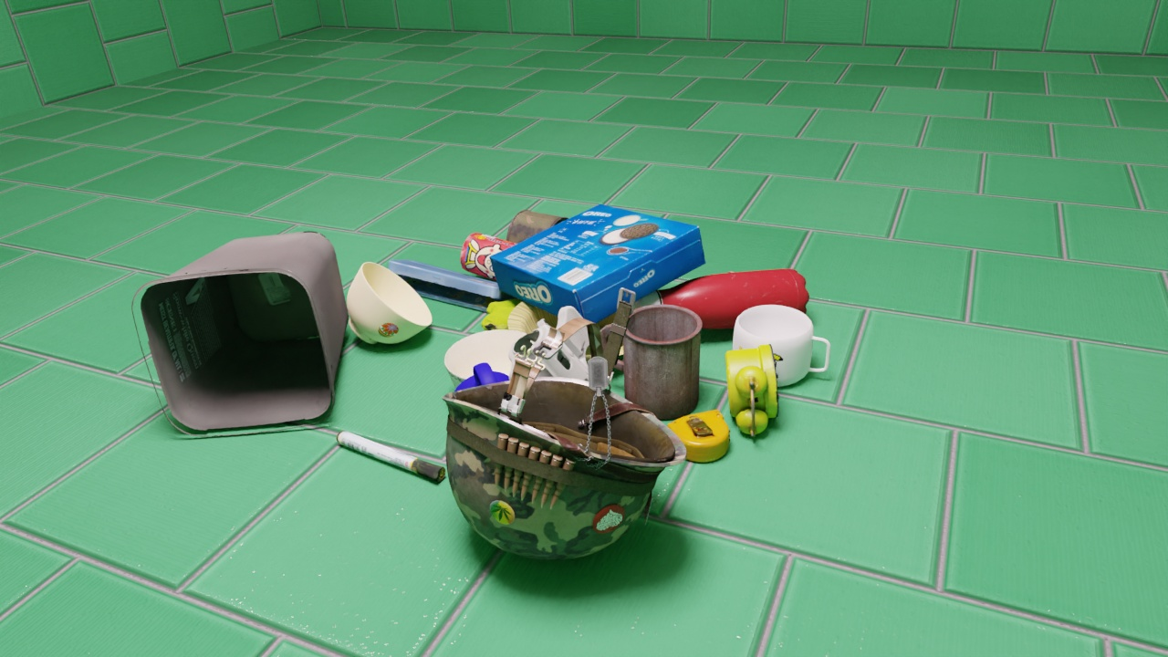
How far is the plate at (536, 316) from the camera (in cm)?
108.8
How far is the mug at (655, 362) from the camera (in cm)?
96.5
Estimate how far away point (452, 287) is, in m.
1.23
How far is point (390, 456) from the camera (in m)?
0.90
